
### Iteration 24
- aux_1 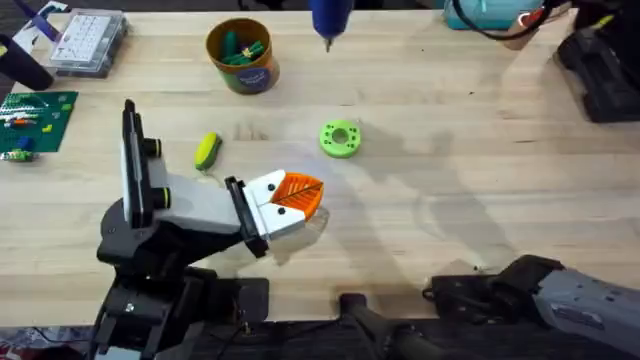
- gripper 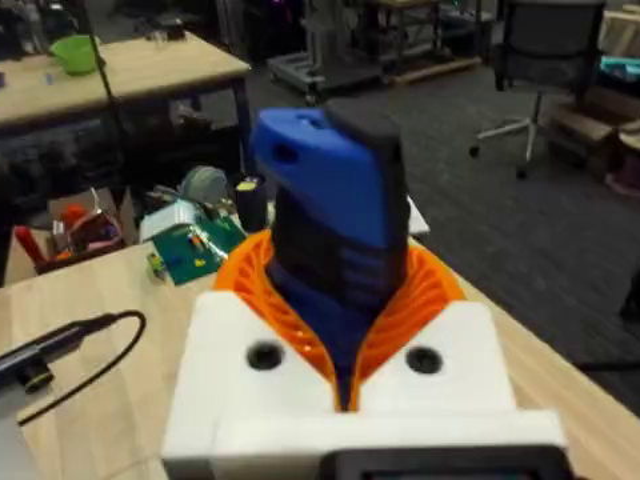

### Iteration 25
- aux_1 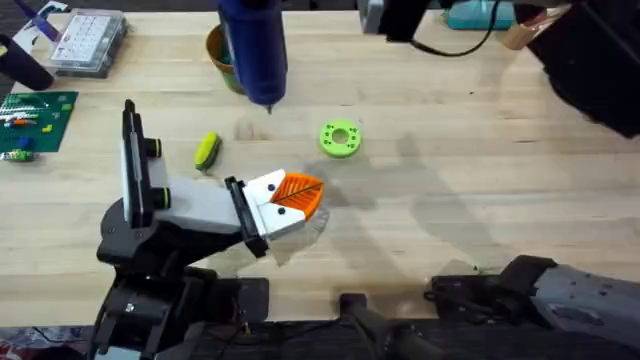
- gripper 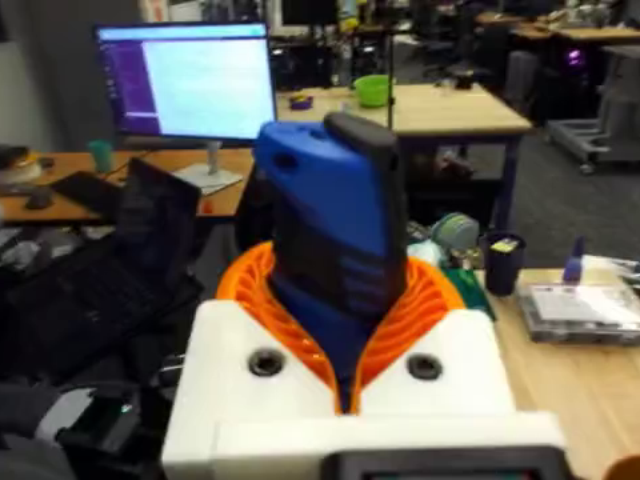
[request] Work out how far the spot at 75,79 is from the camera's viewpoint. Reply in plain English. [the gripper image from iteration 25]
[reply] Estimated at 8.0 ft.
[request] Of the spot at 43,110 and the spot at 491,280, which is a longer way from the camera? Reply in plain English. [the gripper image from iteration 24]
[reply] Looks like the spot at 491,280.
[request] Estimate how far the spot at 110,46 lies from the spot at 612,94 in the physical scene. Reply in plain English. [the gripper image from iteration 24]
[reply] They're about 8.7 ft apart.
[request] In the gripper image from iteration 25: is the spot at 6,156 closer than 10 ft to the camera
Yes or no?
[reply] yes
